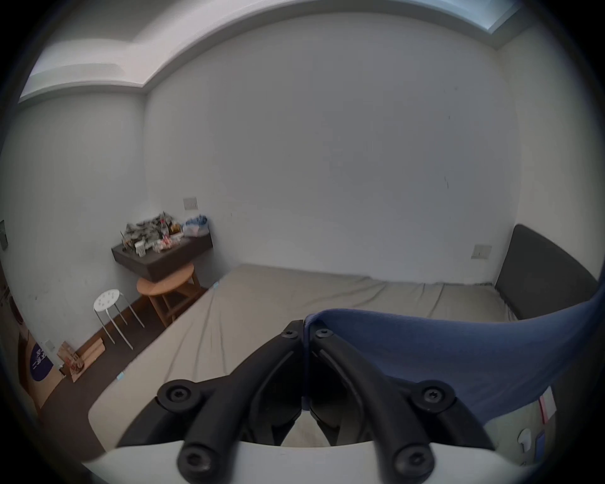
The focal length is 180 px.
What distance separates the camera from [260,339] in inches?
27.50

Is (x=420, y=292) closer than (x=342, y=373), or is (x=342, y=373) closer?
(x=342, y=373)

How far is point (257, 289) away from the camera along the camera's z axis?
103.9cm

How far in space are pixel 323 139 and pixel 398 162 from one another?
1.437ft

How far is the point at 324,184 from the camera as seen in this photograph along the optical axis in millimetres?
988

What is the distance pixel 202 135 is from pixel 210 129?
82 millimetres

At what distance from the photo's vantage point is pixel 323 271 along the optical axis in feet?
3.929

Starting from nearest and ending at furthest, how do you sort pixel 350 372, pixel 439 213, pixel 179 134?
pixel 350 372
pixel 439 213
pixel 179 134

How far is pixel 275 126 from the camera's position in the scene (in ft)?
3.046

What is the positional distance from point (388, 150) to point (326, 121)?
38.0 cm

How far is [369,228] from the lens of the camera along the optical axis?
1.006 m

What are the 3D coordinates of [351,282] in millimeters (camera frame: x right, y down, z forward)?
(305, 251, 1081)

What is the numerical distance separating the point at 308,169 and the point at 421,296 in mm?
1013

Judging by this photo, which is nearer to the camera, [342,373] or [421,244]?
[342,373]

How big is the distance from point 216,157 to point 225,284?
892mm

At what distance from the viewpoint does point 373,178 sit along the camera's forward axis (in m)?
0.899

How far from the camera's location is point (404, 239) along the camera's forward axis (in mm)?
966

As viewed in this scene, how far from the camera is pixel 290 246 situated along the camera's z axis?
3.919 feet

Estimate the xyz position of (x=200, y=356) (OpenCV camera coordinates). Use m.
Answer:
(-0.427, 0.477, 0.574)

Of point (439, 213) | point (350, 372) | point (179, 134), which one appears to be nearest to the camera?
point (350, 372)

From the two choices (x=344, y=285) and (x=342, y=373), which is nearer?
(x=342, y=373)

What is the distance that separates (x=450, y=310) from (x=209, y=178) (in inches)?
71.75

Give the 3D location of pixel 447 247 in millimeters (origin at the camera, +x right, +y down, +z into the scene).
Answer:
(908, 30, 892)
